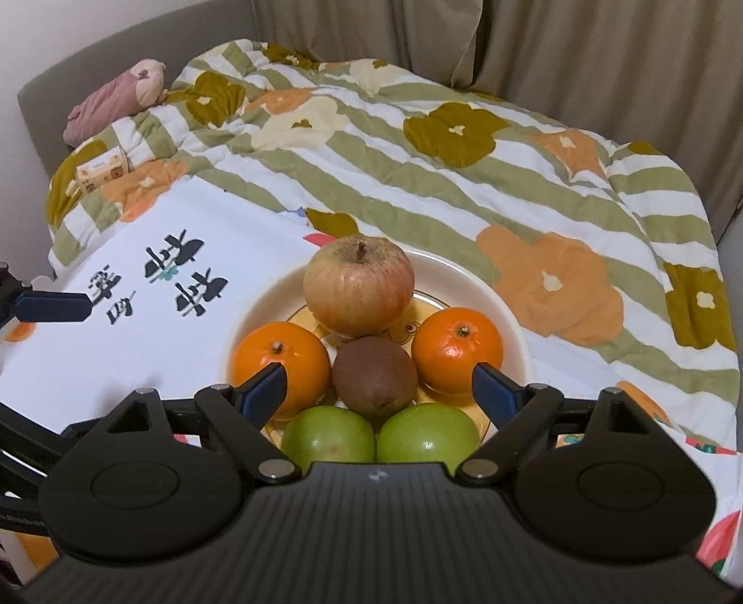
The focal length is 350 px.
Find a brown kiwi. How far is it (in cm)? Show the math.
Pixel: (374, 375)
Endpoints: (340, 400), (407, 352)
Apparent size = sqrt((407 - 340)**2 + (400 - 352)**2) = 82 px
Real size ~ 4.6 cm
Distance = focal length * real size / apparent size = 350 * 4.6 / 82 = 19.6 cm
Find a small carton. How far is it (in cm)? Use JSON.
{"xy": [102, 170], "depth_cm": 66.9}
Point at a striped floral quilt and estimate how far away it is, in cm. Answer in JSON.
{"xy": [465, 154], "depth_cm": 71.8}
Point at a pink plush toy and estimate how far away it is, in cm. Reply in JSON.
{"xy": [116, 98], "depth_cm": 73.3}
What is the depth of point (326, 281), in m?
0.213
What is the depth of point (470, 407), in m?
0.214
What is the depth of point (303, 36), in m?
1.228
